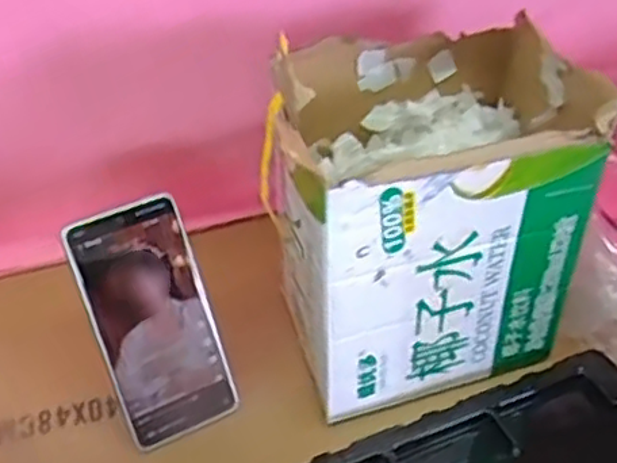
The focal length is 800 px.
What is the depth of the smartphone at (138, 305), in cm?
54.5
